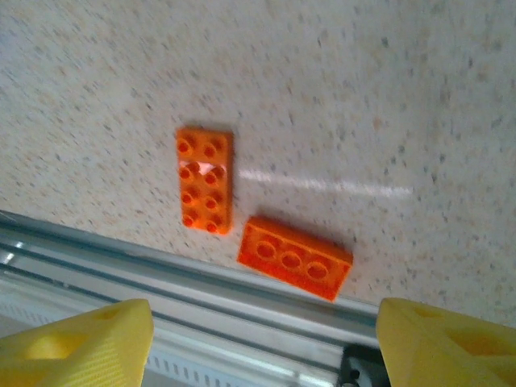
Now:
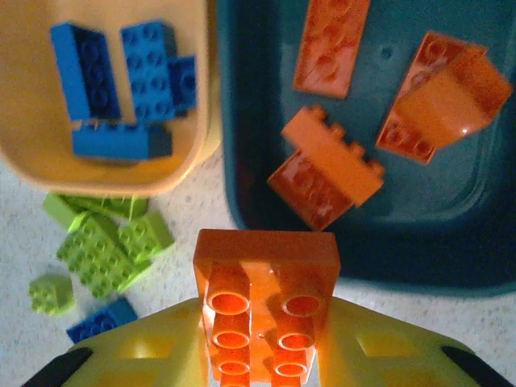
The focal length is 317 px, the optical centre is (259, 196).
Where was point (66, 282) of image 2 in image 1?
out of view
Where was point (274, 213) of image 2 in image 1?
out of view
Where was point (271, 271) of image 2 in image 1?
moved
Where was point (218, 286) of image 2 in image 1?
moved
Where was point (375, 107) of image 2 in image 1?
out of view
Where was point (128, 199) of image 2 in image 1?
out of view
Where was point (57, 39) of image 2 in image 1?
out of view
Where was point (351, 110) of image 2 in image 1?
out of view
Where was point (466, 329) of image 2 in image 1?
out of view
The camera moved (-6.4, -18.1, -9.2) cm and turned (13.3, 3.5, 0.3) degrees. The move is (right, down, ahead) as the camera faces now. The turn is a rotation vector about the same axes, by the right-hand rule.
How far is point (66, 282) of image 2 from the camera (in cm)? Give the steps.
In image 1: out of view, so can't triangulate
Depth by eye ~ 30.4 cm
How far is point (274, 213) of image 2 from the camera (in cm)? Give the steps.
In image 1: out of view, so can't triangulate
Depth by eye ~ 20.8 cm
